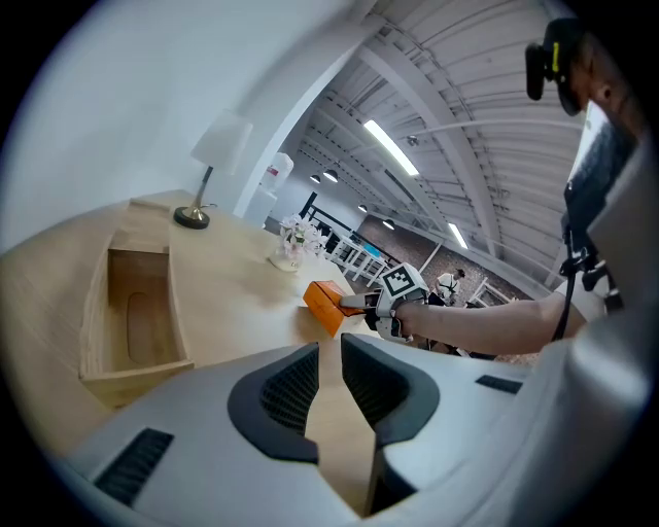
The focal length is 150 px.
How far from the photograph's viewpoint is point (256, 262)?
1.605 feet

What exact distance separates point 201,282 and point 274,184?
1.63 m

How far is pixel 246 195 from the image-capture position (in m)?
1.10

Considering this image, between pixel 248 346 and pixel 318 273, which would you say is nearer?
pixel 248 346

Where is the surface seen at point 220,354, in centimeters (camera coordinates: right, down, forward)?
(-17.5, 14.8, 19.4)

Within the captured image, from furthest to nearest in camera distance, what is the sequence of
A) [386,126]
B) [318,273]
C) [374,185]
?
[374,185]
[386,126]
[318,273]

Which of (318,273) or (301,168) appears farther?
(301,168)

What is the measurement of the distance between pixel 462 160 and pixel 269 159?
2352 mm

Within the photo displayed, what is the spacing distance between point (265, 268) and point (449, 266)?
518.0cm

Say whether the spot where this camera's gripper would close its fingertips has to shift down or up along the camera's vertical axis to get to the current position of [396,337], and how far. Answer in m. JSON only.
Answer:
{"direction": "down", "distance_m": 0.102}

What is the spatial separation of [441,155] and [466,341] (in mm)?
3108

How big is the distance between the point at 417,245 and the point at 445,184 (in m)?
2.26

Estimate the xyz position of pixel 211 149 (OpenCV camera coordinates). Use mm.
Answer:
(-345, -322, 323)

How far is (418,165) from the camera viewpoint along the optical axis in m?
2.70

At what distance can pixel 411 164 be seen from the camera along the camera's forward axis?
1.98 m

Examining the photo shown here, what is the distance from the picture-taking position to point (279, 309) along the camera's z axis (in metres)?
0.37

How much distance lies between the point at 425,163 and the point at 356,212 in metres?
2.80

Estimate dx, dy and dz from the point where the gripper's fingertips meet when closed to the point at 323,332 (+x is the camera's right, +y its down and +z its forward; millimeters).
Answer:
(-29, 137, 282)

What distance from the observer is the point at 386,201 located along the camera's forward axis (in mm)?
4644

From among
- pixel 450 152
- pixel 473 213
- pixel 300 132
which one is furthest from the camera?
pixel 300 132

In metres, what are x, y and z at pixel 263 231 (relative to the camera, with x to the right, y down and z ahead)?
(-0.358, -0.160, 0.768)

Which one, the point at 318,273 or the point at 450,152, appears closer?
the point at 318,273

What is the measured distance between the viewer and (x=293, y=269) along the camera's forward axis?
57.6 cm

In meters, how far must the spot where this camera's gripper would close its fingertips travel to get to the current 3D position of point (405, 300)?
0.25

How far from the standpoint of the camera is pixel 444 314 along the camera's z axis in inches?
10.23

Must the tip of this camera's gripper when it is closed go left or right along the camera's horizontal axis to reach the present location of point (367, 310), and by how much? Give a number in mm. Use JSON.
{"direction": "right", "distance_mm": 77}

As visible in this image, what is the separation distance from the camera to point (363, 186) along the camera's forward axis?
483.5 cm
